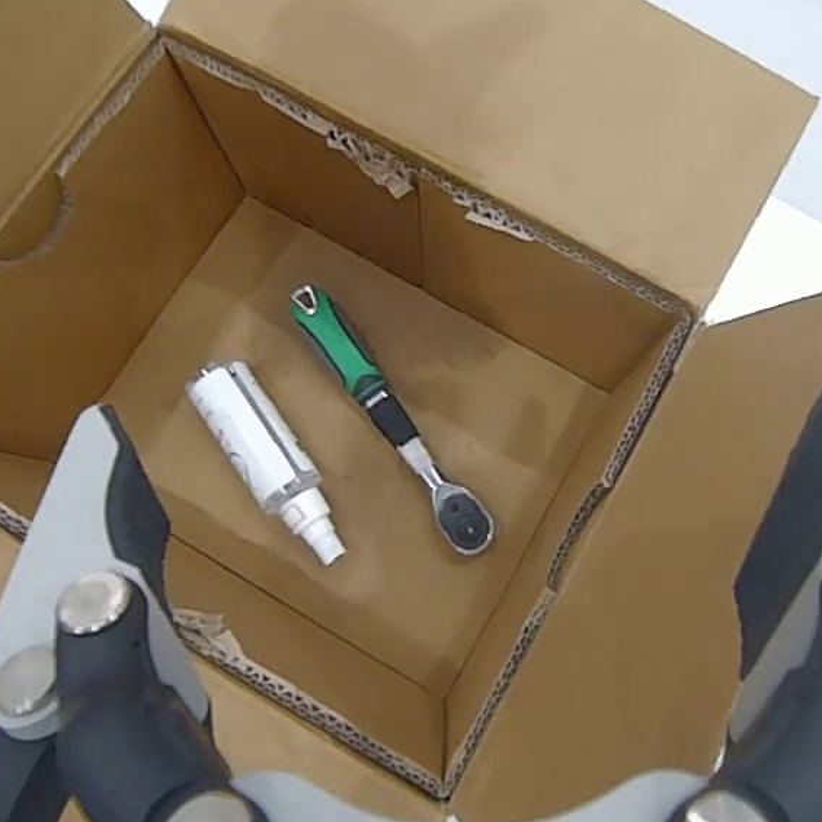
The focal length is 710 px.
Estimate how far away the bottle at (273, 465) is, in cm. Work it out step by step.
True span ≈ 13.8 cm
Opposite edges: (208, 368), (337, 561)
Span in the image = √((337 − 208)² + (561 − 368)²) = 232 px
Depth = focal length × true span / span in the image = 710 × 13.8 / 232 = 42.2 cm
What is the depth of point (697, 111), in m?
0.325
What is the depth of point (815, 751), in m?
0.065
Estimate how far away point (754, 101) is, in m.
0.327
